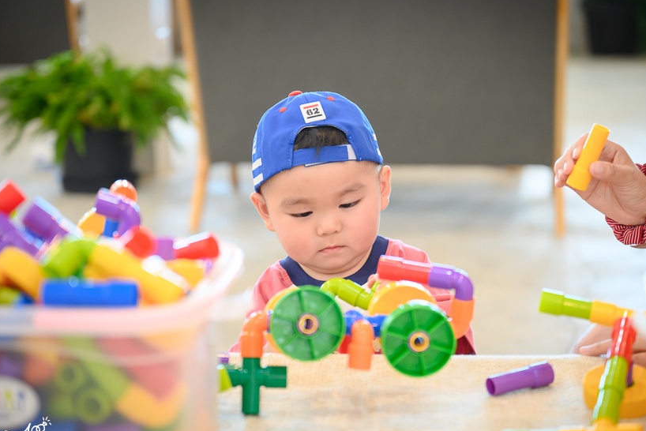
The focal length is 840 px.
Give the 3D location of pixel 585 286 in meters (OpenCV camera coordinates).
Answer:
(0.79, 0.21, 2.51)

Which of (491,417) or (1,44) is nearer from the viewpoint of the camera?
(491,417)

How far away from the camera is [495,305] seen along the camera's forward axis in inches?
93.8

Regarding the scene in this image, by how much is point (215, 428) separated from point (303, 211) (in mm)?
430

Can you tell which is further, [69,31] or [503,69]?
[69,31]

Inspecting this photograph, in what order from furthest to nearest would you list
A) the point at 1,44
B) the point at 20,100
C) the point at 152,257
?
the point at 1,44 → the point at 20,100 → the point at 152,257

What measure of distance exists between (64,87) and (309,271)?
2494 mm

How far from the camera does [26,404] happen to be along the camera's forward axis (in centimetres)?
55

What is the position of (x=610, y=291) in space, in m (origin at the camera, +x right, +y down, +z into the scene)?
(0.85, 0.22, 2.46)

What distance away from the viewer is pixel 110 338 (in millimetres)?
529

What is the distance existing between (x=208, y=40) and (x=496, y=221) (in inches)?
49.4

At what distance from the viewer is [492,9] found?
281 cm

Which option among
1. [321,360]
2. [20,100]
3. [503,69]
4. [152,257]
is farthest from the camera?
[20,100]

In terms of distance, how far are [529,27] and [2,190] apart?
7.96ft

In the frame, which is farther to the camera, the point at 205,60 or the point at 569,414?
the point at 205,60

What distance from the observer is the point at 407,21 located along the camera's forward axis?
2851 millimetres

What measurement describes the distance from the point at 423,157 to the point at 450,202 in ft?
1.51

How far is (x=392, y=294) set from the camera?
27.5 inches

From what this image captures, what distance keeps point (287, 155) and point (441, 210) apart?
2369 mm

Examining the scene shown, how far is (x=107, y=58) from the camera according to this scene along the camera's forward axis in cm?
340

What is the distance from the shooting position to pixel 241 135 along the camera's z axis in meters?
3.03

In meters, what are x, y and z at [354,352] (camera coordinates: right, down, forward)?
(0.03, 0.11, 0.69)

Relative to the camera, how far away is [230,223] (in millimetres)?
3137
